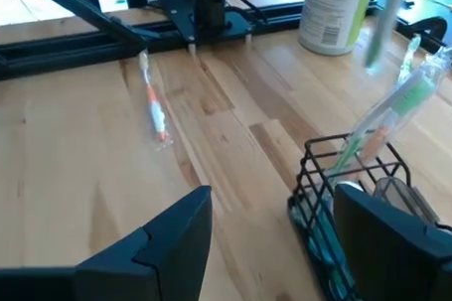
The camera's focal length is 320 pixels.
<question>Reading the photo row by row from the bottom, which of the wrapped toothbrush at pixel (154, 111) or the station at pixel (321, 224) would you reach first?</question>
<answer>the station</answer>
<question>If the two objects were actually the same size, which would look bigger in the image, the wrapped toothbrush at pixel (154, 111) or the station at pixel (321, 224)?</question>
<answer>the station</answer>
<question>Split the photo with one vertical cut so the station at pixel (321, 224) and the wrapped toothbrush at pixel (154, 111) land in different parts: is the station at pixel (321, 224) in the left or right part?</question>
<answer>right</answer>
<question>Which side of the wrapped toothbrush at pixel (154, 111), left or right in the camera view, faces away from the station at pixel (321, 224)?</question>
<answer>left</answer>
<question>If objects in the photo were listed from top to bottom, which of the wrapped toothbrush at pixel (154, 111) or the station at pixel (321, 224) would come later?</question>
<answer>the station</answer>
